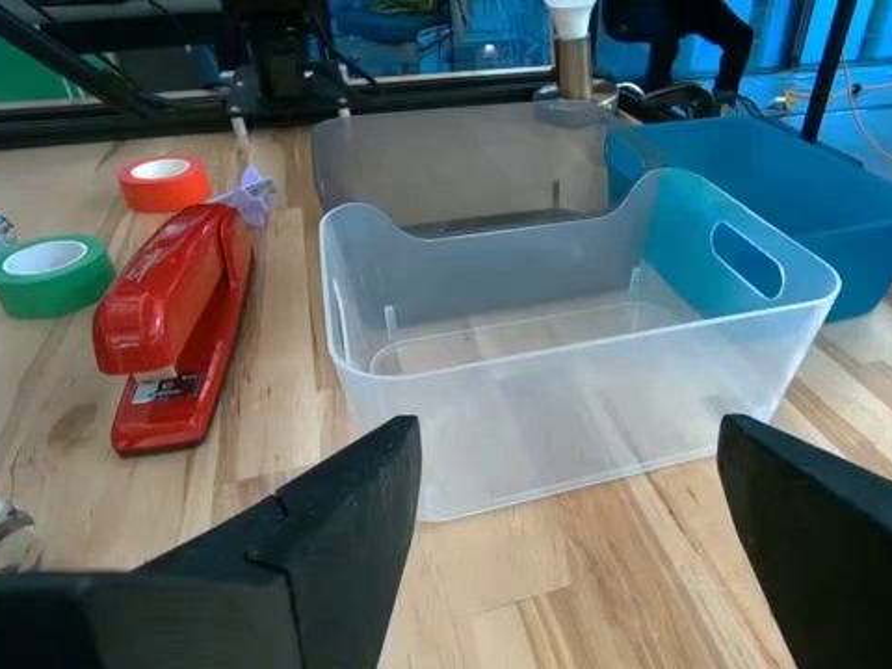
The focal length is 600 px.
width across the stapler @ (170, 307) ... 6.9 centimetres
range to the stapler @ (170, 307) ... 27.1 centimetres
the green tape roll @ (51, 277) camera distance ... 34.4 centimetres
